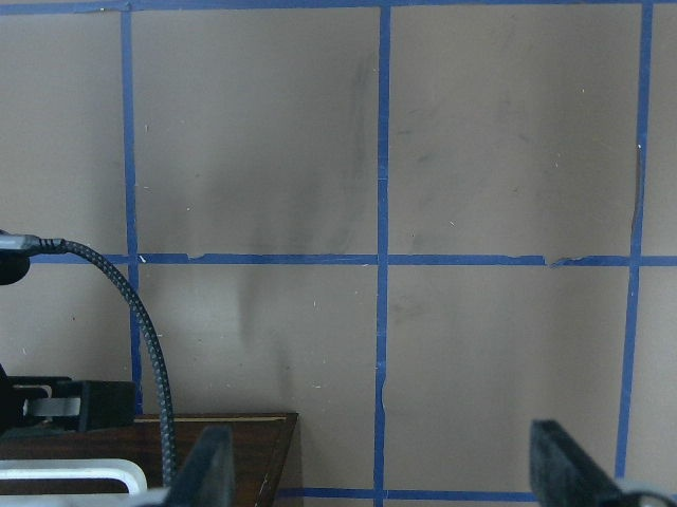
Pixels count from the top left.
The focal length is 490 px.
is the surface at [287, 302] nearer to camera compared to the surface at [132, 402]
no
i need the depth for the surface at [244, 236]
0.476 meters
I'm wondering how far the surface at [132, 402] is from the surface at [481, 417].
0.329 meters
